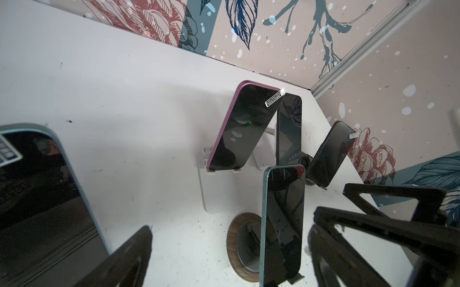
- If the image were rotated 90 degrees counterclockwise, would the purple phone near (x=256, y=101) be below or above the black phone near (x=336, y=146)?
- Below
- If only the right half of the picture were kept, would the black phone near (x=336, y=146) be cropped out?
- No
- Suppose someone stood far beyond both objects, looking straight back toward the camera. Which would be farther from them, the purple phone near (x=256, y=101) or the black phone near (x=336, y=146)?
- The purple phone
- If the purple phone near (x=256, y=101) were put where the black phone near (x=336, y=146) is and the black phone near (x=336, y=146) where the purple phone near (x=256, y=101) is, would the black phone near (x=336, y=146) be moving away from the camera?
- No
